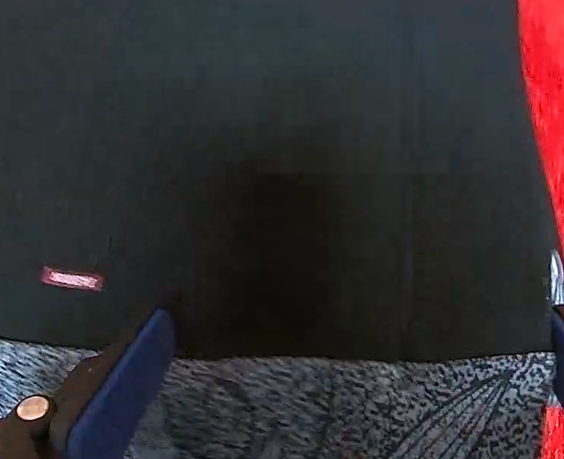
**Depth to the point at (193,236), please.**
It's about 142 millimetres away.

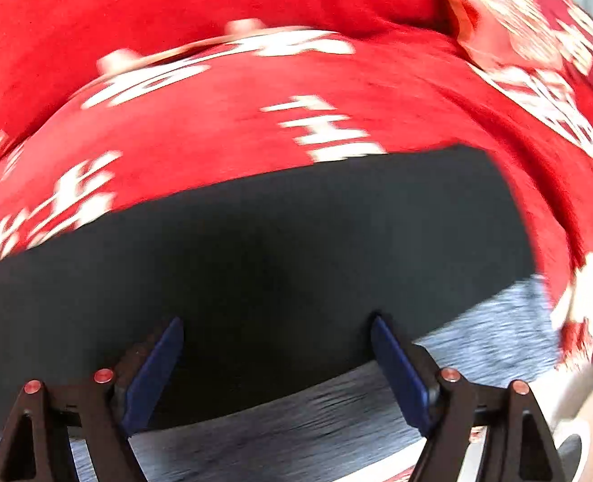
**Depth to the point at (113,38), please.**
It's about 246 millimetres away.

